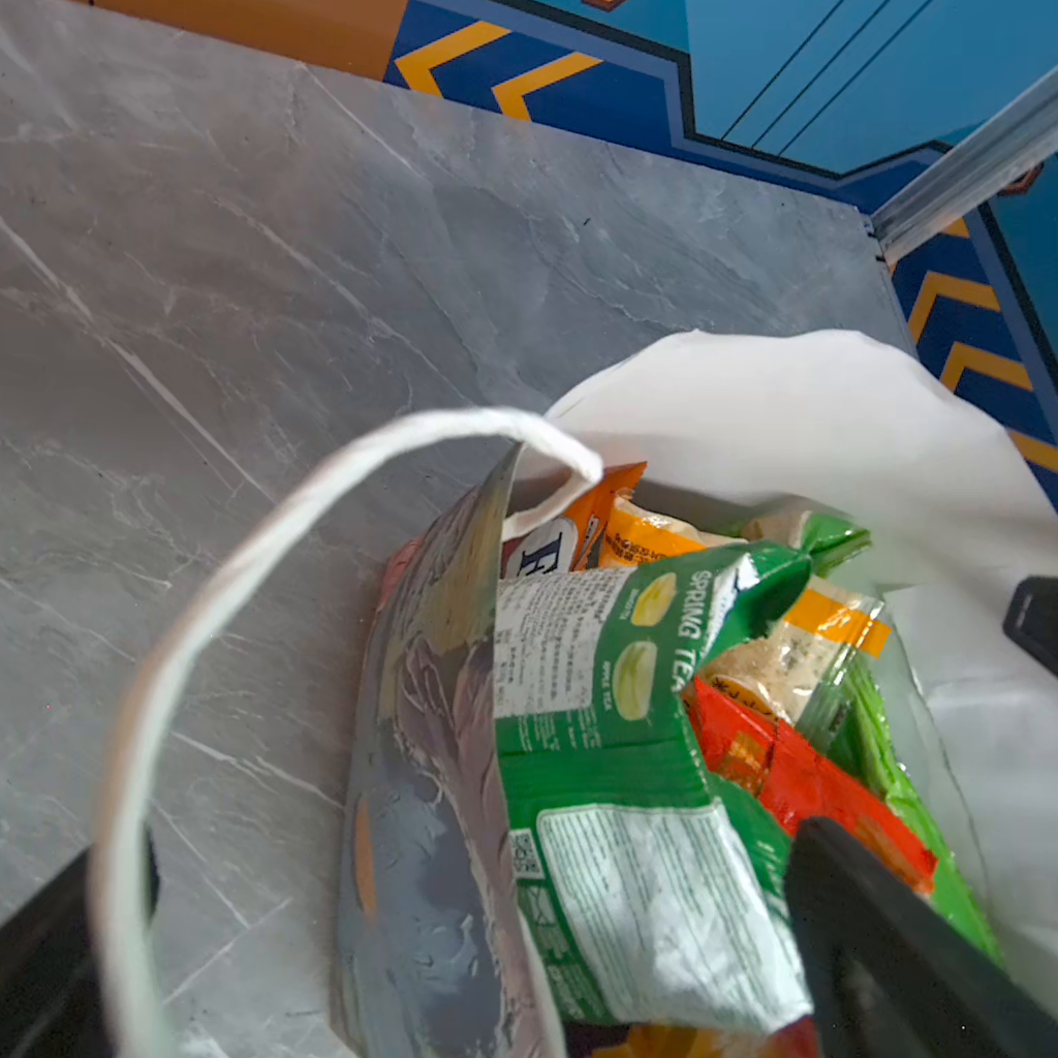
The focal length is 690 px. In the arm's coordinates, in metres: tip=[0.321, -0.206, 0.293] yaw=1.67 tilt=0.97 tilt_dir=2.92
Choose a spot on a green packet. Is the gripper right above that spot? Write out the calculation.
Green packet: pixel (675, 612)
Spot straight below the gripper: (229, 823)
Gap right in the image ~ 0.058 m
Gap up in the image ~ 0.042 m
Image right, in the arm's axes = (cos(yaw), sin(yaw)) = (cos(1.67), sin(1.67)) = (-0.099, 0.995)
Image up, in the arm's axes = (-sin(yaw), cos(yaw)) = (-0.995, -0.099)
Move = gap right * image right + gap up * image up = 0.058 * (-0.099, 0.995) + 0.042 * (-0.995, -0.099) = (-0.048, 0.054) m
Target = tip + move = (0.321, -0.206) + (-0.048, 0.054) = (0.273, -0.152) m
Distance to move = sqrt((-0.048)**2 + 0.054**2) = 0.072 m
Lined up (within 0.02 m)? 0.072 >= 0.02, so no
